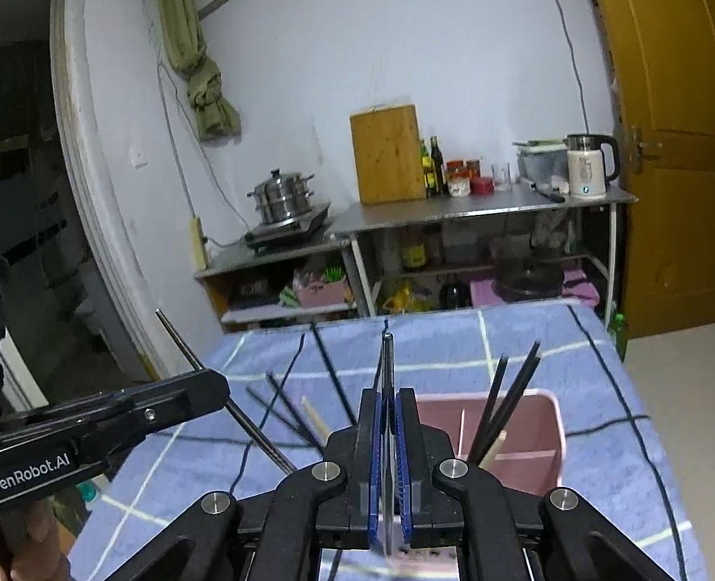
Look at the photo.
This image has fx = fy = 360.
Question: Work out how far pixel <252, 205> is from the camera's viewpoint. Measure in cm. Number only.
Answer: 179.9

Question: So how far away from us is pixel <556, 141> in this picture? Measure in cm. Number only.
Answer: 118.5

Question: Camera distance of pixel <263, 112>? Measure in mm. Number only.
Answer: 1590

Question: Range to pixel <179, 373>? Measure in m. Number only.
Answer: 1.379

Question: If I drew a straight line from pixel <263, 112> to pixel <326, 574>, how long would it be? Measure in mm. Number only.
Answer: 1826

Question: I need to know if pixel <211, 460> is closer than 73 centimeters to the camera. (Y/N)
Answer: Y

